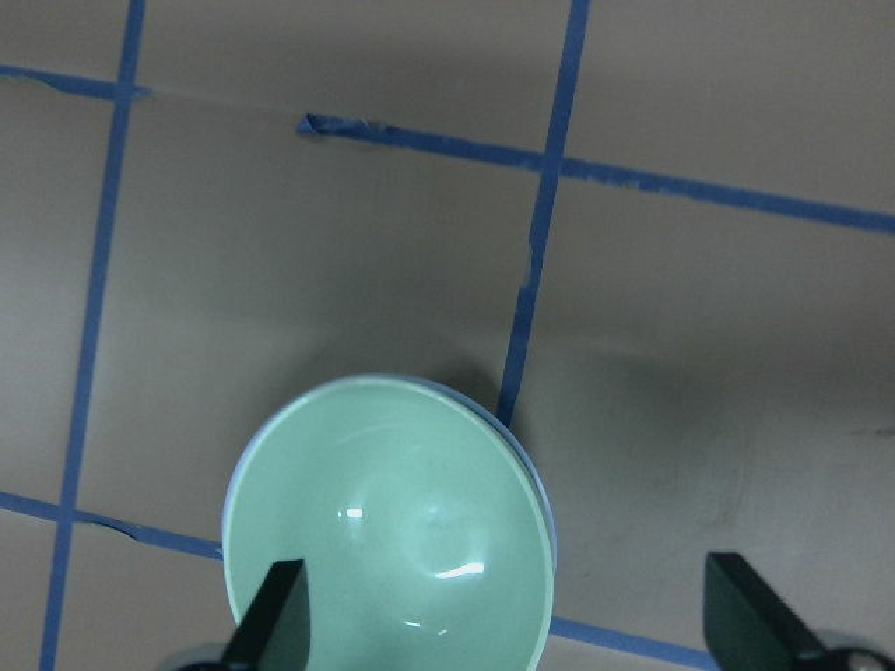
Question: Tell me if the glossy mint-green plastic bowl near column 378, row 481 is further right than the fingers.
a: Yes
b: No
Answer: b: No

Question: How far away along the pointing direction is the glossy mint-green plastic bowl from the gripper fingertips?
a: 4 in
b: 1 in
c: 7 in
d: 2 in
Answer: c: 7 in

